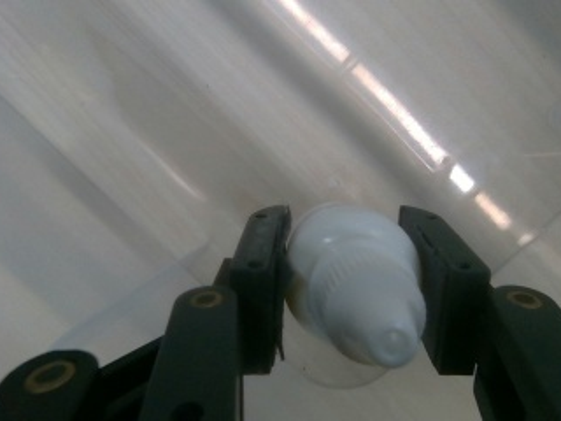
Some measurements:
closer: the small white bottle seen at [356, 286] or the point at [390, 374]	the small white bottle seen at [356, 286]
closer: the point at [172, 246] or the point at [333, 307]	the point at [333, 307]
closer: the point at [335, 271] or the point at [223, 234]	the point at [335, 271]
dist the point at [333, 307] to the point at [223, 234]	10 cm
